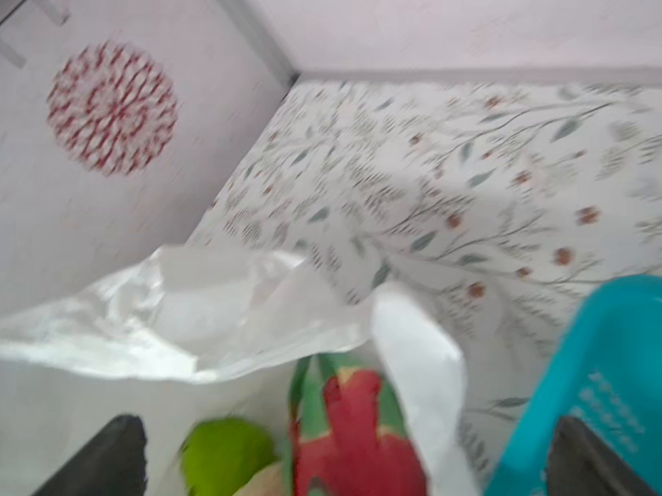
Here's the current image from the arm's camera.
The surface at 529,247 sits 0.398 m from the camera.
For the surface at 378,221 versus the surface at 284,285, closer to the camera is the surface at 284,285.
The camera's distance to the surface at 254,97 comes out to 0.803 m.
